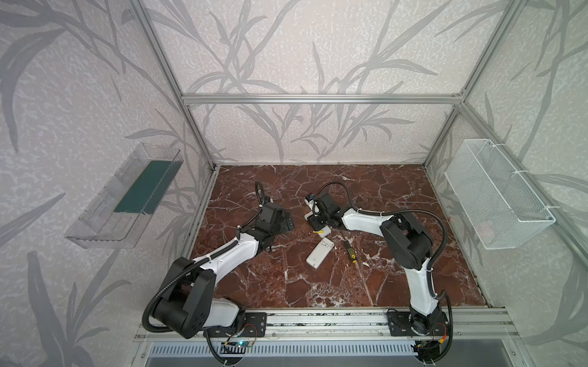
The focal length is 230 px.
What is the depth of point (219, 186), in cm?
116.3
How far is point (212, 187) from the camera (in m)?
1.177
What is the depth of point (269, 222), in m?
0.694
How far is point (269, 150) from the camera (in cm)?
123.3
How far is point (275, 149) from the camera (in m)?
1.224
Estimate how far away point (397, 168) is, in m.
1.238
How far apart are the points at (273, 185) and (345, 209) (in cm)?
51.4
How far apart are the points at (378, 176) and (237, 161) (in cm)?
79.1
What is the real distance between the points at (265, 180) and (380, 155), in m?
0.644
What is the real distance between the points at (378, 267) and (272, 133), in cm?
78.3
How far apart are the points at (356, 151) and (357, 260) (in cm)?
59.6
